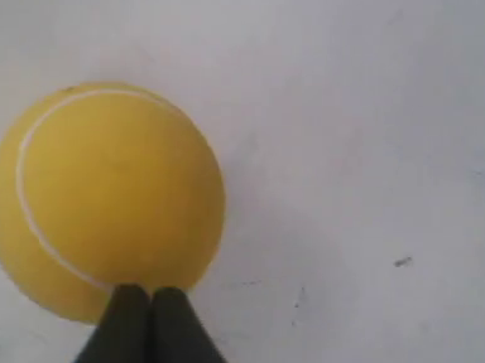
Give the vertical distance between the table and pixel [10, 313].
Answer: Its height is 0 millimeters.
